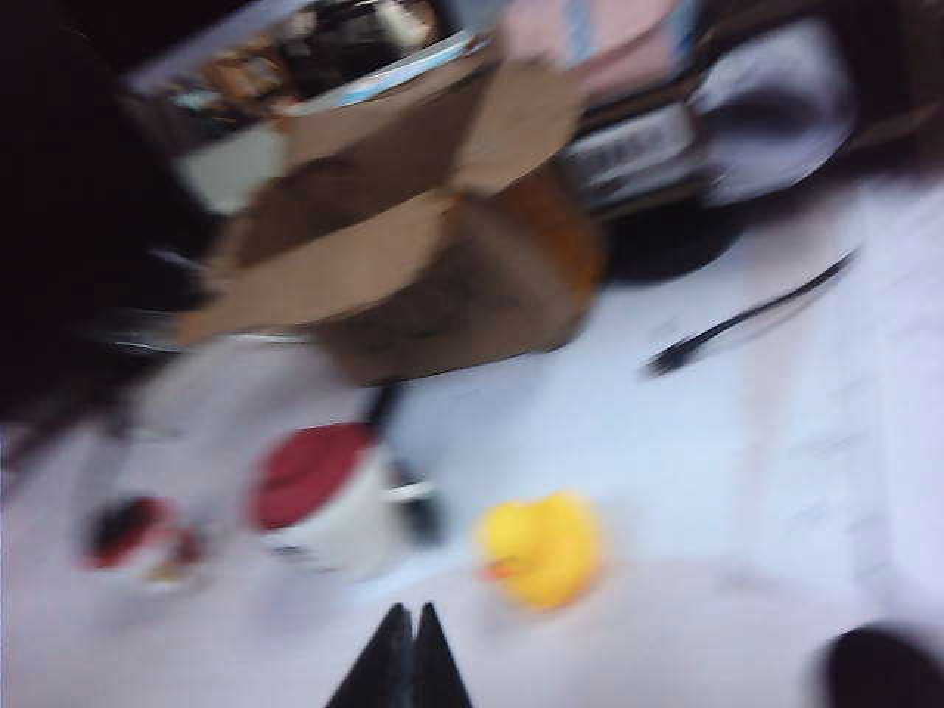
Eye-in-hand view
Width-wise, the small yellow duck comes in at 0.052 m.
The estimated distance from the small yellow duck at (545,550) to the brown paper box at (429,258) is 0.145 m.
From the camera's viewpoint, the farther of the small yellow duck and the brown paper box is the brown paper box.
